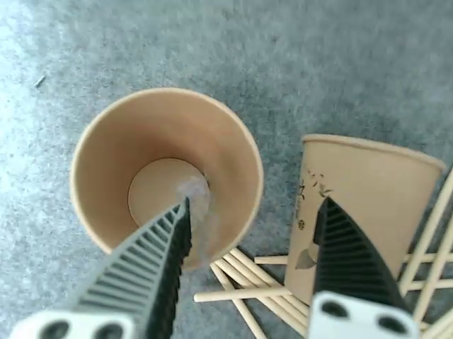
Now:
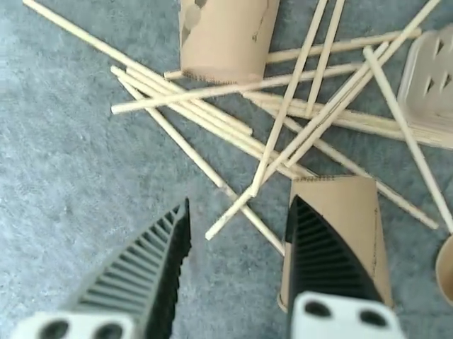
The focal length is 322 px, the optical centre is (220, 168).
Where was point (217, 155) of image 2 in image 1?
out of view
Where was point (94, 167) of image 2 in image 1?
out of view
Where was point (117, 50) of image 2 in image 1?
hidden
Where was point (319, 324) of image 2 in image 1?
on the gripper
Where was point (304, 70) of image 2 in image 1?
hidden
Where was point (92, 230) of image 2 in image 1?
out of view
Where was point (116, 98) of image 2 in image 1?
hidden
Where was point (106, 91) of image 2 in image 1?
hidden
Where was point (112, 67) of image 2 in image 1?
hidden
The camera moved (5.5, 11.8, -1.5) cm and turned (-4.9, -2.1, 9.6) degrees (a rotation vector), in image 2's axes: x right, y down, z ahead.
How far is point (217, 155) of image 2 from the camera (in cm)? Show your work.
In image 1: out of view, so can't triangulate
Depth by eye ≈ 22.8 cm
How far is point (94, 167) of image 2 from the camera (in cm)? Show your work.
In image 1: out of view, so can't triangulate
Depth by eye ≈ 22.7 cm
